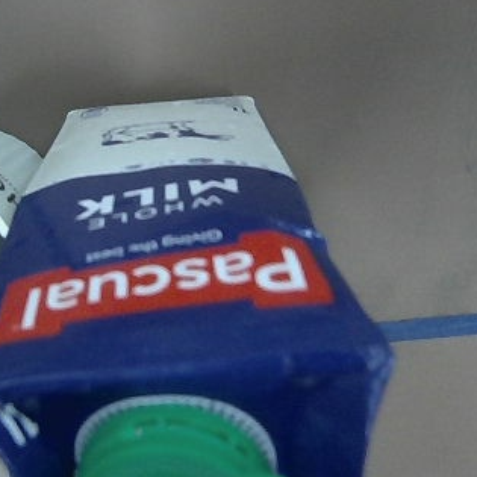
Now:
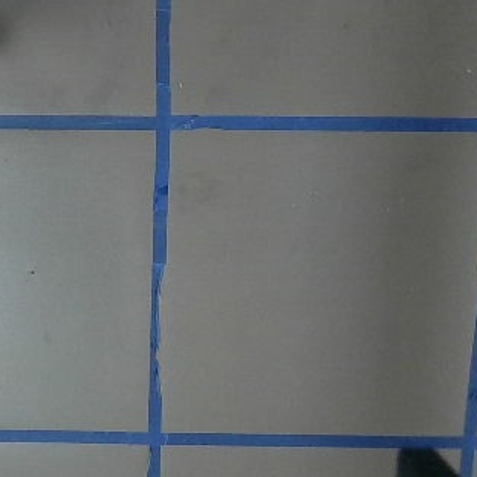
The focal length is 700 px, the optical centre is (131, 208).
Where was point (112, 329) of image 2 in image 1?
out of view
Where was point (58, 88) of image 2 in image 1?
[383, 281]
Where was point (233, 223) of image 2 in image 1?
out of view
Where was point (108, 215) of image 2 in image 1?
[471, 461]
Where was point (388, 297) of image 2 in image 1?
out of view
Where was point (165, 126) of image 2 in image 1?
out of view
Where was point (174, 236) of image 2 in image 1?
out of view
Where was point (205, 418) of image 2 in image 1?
out of view
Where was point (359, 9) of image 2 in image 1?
out of view
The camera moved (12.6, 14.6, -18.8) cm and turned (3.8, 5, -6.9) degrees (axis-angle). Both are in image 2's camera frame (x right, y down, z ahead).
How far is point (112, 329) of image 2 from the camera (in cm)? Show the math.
Same point in image 1: out of view, so can't triangulate
Estimated depth ≈ 52.1 cm
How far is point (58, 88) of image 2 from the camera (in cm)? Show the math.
Same point in image 1: (383, 281)
Lens distortion: small
Corrected for the turn = (383, 281) rotated by (-3.8, -5, 6.9) degrees = (305, 351)
Parallax in y = 351 − 88 = 263 px
Pixels from centre = 351 − 208 = 143 px
Depth = (focal length × move down − pixels from centre × move ahead) / parallax = (700 × 14.6 − 143 × (-18.8)) / 263 = (10220 − (-2688.4)) / 263 = 12908.4 / 263 = 49.1 cm
